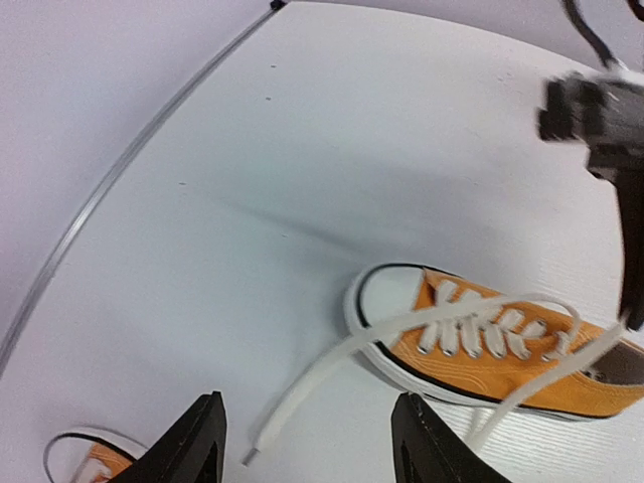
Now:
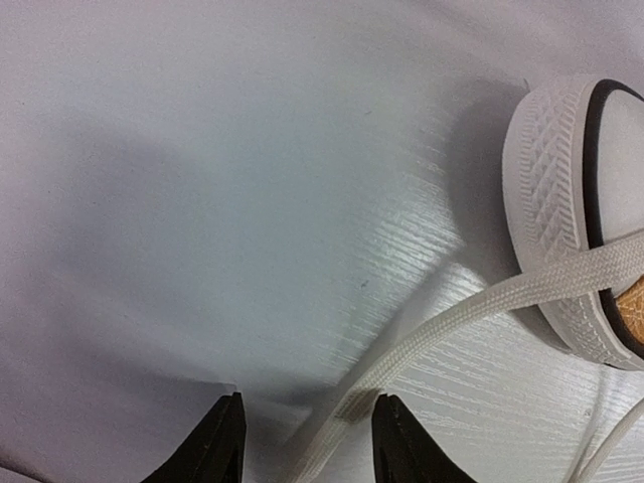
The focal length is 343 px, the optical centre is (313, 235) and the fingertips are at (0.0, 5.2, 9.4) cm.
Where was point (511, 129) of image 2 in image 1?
[350, 290]
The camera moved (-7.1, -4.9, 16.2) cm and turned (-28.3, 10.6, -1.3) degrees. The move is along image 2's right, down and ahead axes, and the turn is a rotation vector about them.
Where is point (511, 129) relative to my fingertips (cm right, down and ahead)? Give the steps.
In image 1: (350, 290)
Lens distortion: too large to triangulate
Depth by eye ≈ 8.2 cm
Right of the camera ≈ 5.5 cm
Down from the camera ≈ -3.0 cm
Offset = (right, down, depth) − fingertips = (5.5, -3.0, 8.2) − (0.0, 5.2, 9.4) = (5.5, -8.2, -1.2) cm
Between the fingers? no
